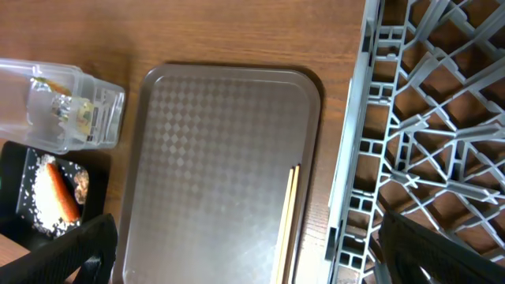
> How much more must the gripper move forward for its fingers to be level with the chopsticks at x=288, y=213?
19.5 cm.
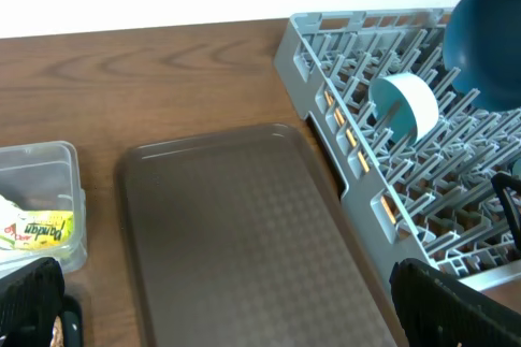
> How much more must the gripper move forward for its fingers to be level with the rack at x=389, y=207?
32.3 cm.
